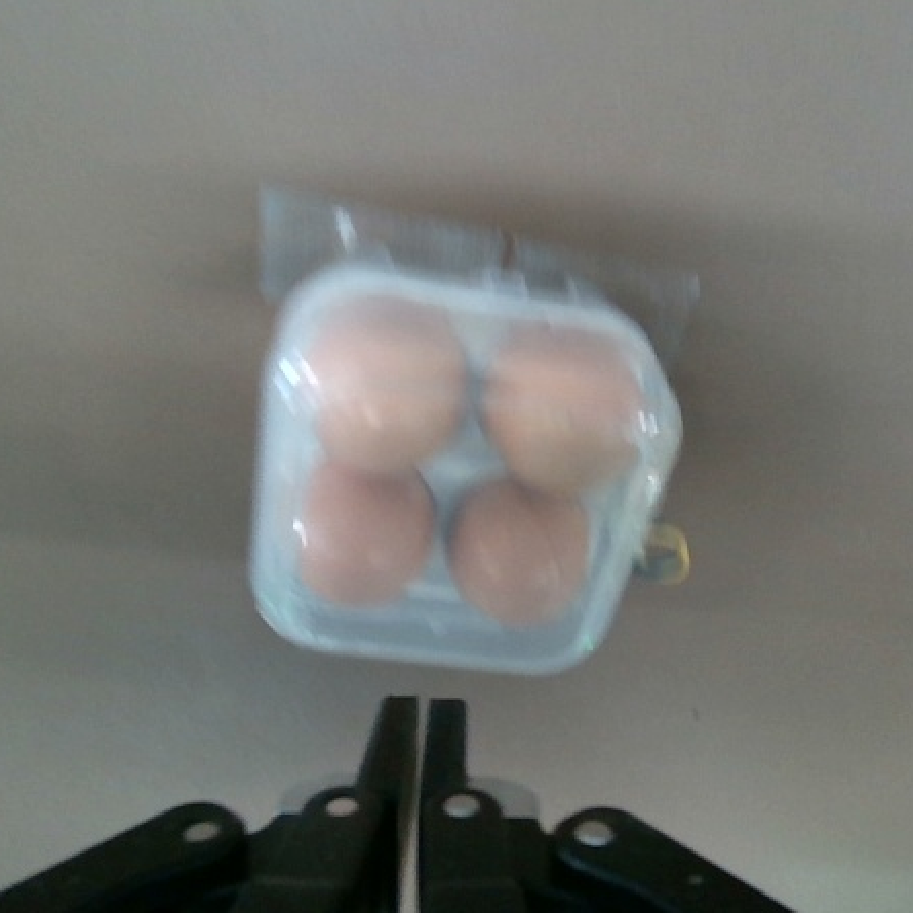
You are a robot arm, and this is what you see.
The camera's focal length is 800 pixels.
2 cm of clearance, enough for the egg at (518,550)?
[a] Yes [b] No
Answer:
b
What distance is the egg at (518,550) from the camera at?
[a] 21.6 cm [b] 43.0 cm
Answer:
a
